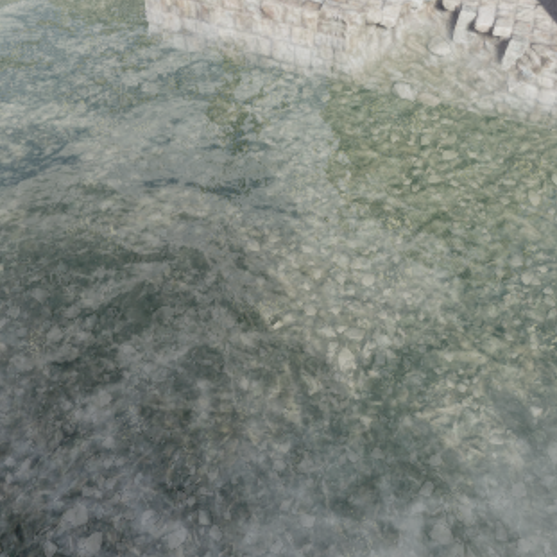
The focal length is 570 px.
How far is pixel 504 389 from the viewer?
750cm

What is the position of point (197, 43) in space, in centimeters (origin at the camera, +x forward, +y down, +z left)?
(1123, -490, 167)

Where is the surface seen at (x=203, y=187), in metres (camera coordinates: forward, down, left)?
(9.39, -1.57, 1.24)

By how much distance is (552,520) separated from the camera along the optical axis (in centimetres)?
673

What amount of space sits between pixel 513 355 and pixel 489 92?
4.85m

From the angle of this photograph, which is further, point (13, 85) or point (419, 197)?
point (13, 85)

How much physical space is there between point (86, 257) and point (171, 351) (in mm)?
2099

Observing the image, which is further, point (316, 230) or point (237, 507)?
point (316, 230)

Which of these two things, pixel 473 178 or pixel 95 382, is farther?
pixel 473 178

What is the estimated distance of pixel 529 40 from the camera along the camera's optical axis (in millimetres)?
9277

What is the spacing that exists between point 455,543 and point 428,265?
3.49 metres

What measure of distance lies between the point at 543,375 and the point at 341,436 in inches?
108

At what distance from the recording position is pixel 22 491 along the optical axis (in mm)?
6948

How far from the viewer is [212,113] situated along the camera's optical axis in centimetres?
1029

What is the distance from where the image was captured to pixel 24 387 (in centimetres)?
761

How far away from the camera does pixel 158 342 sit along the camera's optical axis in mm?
7929

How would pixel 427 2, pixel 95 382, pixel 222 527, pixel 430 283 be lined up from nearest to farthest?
pixel 222 527
pixel 95 382
pixel 430 283
pixel 427 2

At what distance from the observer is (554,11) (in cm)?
981

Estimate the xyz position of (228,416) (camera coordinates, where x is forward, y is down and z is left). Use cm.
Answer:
(738, 158, 60)

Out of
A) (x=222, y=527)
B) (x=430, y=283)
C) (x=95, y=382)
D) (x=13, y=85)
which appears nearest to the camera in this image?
(x=222, y=527)

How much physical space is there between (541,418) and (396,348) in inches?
73.9

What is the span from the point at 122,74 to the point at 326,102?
4.15 metres

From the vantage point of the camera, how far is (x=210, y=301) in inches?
325
